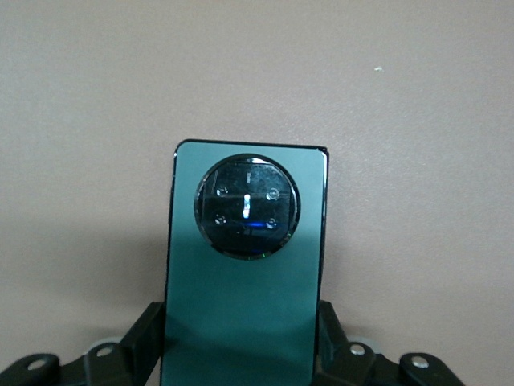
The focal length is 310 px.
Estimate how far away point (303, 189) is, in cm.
13.9
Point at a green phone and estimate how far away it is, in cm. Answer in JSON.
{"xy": [249, 208], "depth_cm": 13.6}
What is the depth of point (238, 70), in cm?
15.5
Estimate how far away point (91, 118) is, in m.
0.154
